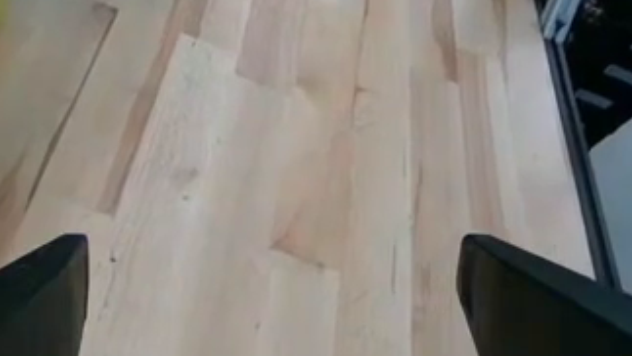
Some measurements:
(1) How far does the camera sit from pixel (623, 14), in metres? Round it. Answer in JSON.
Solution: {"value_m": 0.72}
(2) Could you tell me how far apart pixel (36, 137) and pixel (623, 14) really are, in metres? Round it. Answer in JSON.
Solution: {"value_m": 0.64}
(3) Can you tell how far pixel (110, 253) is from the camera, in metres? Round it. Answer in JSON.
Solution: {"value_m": 0.32}
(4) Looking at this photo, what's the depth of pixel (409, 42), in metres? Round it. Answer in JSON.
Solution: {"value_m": 0.53}
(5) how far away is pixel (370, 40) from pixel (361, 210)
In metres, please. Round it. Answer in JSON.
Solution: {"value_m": 0.17}
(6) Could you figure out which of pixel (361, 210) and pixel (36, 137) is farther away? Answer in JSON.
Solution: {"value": "pixel (361, 210)"}
